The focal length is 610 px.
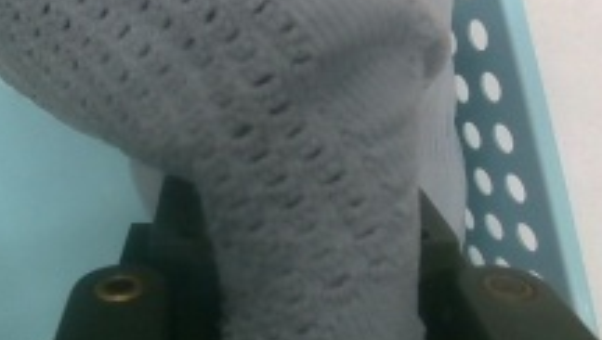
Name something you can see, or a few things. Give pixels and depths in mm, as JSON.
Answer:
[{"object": "cloth", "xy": [299, 168], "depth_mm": 76}]

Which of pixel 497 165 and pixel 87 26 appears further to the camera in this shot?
pixel 497 165

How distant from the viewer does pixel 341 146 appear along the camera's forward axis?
0.077 m

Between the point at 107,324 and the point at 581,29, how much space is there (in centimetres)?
24.8

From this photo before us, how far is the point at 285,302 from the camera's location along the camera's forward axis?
0.256 feet

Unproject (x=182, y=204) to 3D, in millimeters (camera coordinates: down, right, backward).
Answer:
(5, -17, -85)

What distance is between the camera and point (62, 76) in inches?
3.06

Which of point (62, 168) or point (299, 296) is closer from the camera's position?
point (299, 296)

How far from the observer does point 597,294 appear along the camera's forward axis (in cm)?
27.9

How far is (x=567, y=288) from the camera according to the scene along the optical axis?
173mm

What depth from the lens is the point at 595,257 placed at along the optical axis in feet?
0.906

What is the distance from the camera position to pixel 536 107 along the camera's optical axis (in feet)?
0.539

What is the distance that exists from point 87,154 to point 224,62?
0.528 ft

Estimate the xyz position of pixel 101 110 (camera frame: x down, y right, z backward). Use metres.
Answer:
(-0.008, -0.027, -0.079)

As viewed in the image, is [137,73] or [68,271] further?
[68,271]

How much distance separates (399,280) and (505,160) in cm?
11.1

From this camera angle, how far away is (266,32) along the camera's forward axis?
0.073 meters
